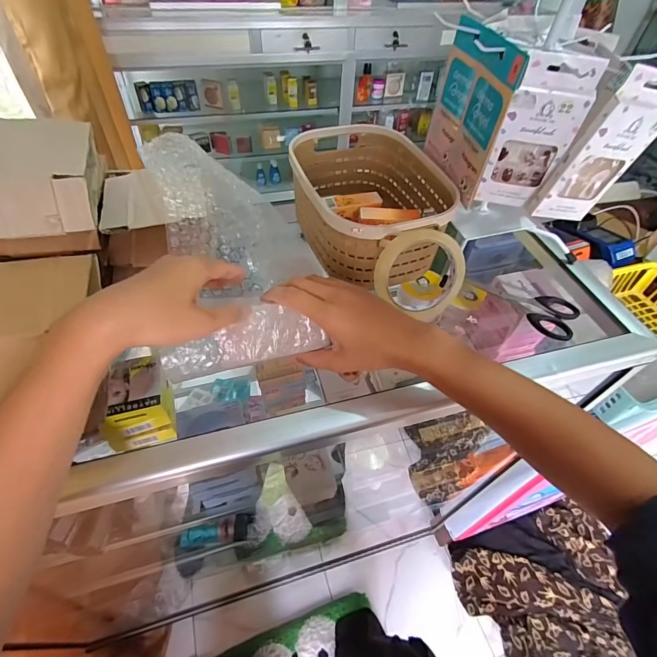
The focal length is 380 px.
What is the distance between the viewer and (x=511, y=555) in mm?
1181

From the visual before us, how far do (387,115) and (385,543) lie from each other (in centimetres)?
179.6

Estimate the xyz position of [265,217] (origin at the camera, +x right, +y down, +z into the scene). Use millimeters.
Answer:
(-83, -147, 501)

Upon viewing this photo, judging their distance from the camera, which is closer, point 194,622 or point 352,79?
point 194,622

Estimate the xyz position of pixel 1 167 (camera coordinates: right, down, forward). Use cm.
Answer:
(-28.0, -13.8, 32.5)

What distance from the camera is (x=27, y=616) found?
758mm

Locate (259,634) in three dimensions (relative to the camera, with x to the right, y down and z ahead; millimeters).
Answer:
(-193, 848, 1051)

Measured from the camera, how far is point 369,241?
390 millimetres

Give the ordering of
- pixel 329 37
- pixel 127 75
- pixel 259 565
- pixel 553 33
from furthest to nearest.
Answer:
pixel 127 75
pixel 329 37
pixel 259 565
pixel 553 33

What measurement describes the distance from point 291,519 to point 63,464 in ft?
3.569

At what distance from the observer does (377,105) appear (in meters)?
1.772

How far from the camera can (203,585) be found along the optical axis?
40.15 inches

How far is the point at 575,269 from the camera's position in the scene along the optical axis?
491 mm

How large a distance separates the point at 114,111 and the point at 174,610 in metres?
1.420

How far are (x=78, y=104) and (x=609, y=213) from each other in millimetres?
1369

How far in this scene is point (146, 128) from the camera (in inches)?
65.12

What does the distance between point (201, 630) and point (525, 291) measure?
1.187 meters

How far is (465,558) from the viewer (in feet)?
3.798

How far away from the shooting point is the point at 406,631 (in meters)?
1.067

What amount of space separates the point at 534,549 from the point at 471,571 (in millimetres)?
214

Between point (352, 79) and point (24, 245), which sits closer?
point (24, 245)

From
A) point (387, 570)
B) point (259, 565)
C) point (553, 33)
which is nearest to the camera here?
point (553, 33)

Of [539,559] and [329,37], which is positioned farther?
[329,37]
